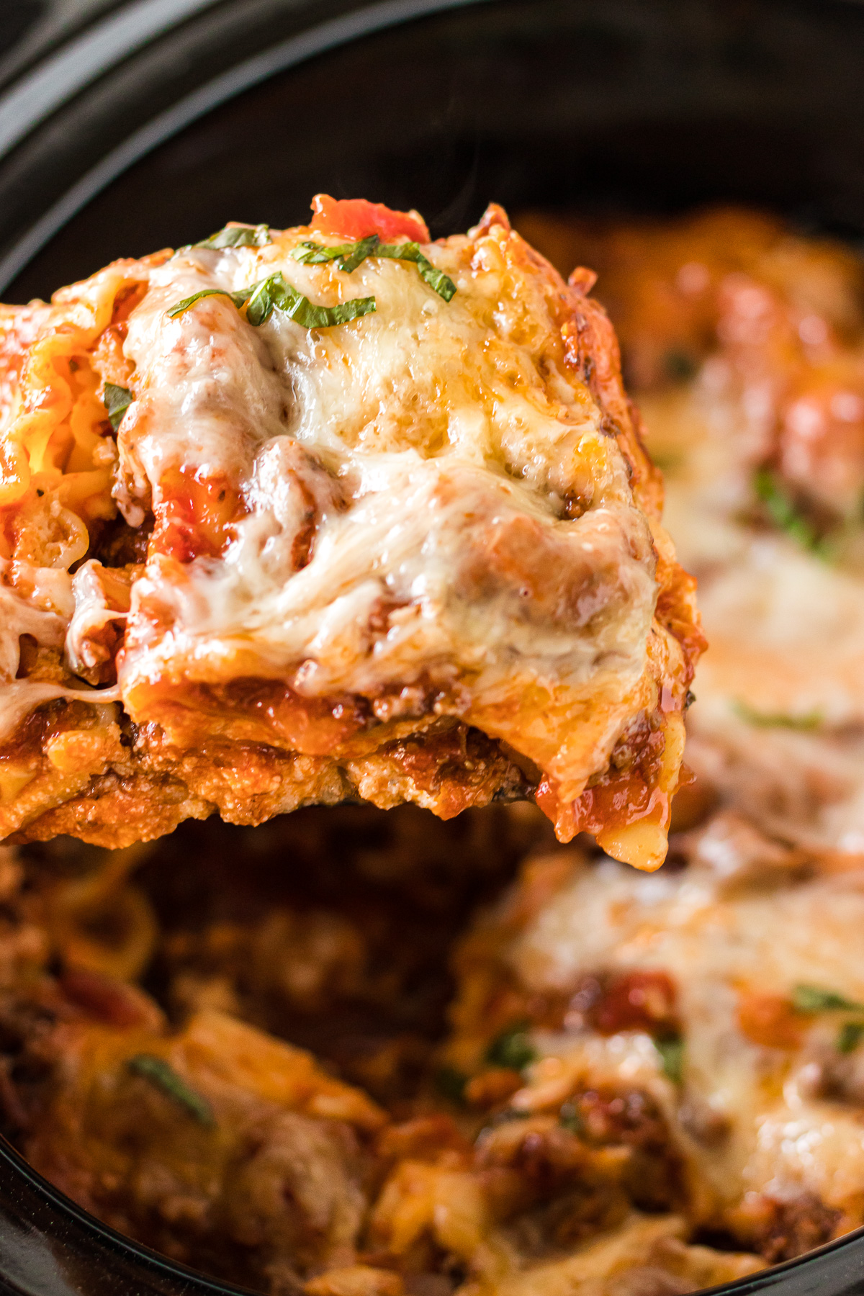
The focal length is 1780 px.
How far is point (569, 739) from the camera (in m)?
0.22
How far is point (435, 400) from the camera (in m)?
0.22
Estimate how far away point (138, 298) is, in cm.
23.0
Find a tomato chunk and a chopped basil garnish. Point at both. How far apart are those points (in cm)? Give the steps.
Tomato chunk: pixel (366, 219), depth ≈ 23.6 cm
Chopped basil garnish: pixel (283, 302), depth ≈ 22.2 cm
Gap in the image plane ≈ 1.7 cm
Depth gap = 23.6 - 22.2 = 1.4 cm
Straight-line distance = sqrt(gap in the image plane^2 + depth gap^2) = sqrt(1.7^2 + 1.4^2) = 2.2 cm
